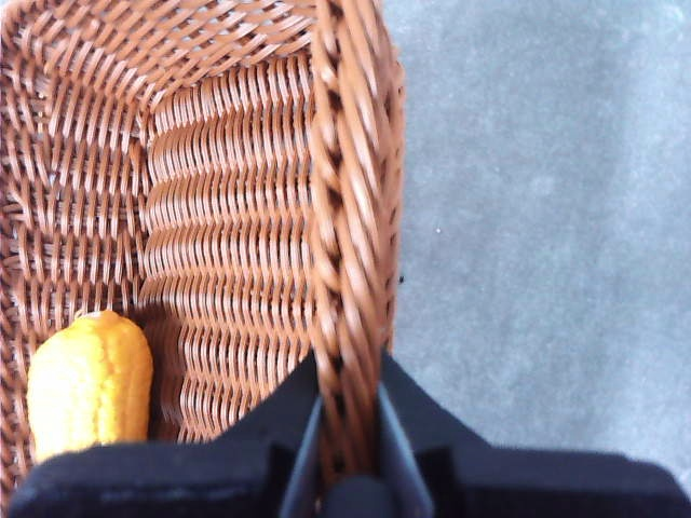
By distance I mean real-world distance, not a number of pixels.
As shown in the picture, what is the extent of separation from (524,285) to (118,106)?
8.52 inches

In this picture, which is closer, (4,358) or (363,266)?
(363,266)

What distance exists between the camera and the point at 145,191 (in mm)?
248

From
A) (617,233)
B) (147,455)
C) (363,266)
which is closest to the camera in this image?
(147,455)

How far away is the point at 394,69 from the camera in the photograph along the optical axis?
11.0cm

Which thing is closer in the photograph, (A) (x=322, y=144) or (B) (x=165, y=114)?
(A) (x=322, y=144)

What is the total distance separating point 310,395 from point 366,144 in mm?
51

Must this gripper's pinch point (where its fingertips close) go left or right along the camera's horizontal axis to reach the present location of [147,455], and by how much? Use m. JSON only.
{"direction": "left", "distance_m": 0.024}

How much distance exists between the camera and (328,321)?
0.318ft

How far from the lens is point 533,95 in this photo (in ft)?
0.83

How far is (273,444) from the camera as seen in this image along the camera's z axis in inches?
3.09

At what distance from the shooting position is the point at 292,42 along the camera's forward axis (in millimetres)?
187

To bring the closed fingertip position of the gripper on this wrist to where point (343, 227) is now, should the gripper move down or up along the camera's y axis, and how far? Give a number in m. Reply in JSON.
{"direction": "up", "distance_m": 0.032}

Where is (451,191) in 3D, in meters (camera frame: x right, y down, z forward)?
(0.052, -0.035, 0.257)

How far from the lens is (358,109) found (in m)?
0.10

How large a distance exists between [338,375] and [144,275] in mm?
179

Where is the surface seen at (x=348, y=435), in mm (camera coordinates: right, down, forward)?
(-1, 34, 93)

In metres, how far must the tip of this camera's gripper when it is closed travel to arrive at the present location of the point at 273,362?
0.05

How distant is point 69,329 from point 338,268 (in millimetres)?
150

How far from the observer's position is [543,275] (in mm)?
233

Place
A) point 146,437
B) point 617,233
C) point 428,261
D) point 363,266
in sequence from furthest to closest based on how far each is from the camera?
point 428,261 → point 617,233 → point 146,437 → point 363,266

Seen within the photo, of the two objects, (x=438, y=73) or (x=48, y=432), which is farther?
(x=438, y=73)

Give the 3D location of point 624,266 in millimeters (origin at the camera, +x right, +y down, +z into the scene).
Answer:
(123, 4, 222)

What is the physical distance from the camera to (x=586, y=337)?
0.727 ft

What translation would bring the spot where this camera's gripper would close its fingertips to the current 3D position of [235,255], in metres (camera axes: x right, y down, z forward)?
(-0.048, -0.027, 0.065)

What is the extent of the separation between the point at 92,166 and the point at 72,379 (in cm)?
10.4

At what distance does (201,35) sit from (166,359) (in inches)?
5.40
